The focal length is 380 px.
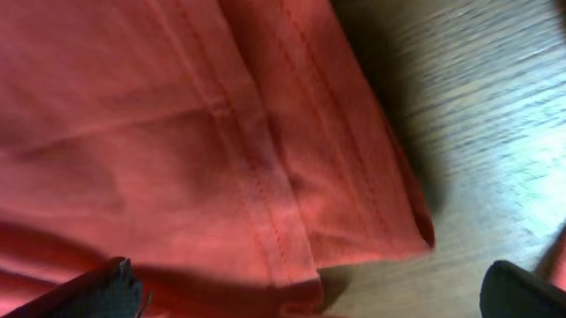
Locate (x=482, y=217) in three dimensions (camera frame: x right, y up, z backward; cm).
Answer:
(5.8, -1.7, -10.7)

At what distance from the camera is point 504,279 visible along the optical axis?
0.08m

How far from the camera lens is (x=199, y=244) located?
11.9cm

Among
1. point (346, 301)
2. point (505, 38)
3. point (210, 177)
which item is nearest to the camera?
point (505, 38)

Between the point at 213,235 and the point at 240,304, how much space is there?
3.1 centimetres

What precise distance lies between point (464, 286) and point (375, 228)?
4.7cm

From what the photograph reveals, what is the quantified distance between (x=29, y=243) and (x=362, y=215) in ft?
0.33

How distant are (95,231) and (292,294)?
0.07 metres

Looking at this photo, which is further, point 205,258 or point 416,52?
point 205,258

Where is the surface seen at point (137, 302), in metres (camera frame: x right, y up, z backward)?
(-0.037, -0.037, -0.101)

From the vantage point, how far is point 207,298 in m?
0.13

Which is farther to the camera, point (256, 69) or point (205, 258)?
point (205, 258)

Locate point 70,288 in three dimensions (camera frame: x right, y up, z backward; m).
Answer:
(-0.042, -0.026, -0.078)

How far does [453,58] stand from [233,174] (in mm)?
63

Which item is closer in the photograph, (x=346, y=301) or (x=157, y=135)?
(x=157, y=135)

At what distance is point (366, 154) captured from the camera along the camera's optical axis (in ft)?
0.30

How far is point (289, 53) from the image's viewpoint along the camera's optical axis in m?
0.09

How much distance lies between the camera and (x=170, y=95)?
92 millimetres

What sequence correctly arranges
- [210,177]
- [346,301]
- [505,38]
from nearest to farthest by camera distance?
1. [505,38]
2. [210,177]
3. [346,301]

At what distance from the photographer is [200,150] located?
101 millimetres

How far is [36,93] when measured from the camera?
0.09 metres

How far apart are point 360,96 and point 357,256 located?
0.159 ft

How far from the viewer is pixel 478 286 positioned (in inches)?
4.68
